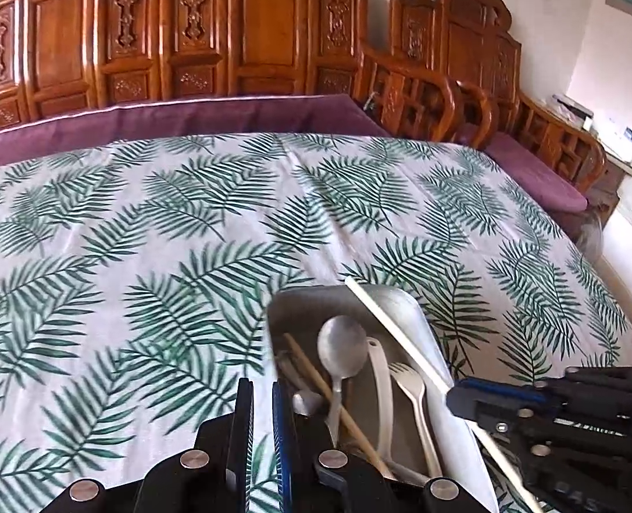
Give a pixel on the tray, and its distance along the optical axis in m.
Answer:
(426, 337), 0.257 m

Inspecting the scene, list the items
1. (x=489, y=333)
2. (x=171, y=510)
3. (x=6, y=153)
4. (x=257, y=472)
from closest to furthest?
(x=171, y=510) < (x=257, y=472) < (x=489, y=333) < (x=6, y=153)

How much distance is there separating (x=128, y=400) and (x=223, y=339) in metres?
0.093

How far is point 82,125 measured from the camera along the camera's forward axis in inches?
32.61

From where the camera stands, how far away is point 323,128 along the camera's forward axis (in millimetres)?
949

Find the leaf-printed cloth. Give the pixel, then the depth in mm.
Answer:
(78, 312), 266 mm

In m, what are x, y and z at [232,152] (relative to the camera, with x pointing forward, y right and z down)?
(0.528, -0.124, -0.163)

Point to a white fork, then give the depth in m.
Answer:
[410, 379], 0.258 m

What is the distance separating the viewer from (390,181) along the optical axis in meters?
0.539

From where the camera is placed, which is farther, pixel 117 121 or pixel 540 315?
pixel 117 121

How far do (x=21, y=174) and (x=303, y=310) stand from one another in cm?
52.1

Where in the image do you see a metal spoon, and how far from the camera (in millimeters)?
(341, 344), 265 millimeters

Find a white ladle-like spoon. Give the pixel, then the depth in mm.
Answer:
[381,387], 245 mm

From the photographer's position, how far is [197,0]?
2.990 feet

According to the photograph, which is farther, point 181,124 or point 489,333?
point 181,124

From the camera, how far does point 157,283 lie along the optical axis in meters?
0.312

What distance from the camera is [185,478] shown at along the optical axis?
6.4cm

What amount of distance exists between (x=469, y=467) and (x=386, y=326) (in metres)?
0.126

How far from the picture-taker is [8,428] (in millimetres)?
172

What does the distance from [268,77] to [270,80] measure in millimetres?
12

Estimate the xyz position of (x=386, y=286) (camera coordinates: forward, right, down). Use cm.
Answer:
(28.3, 5.7, 2.3)

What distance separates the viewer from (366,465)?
7.4 centimetres
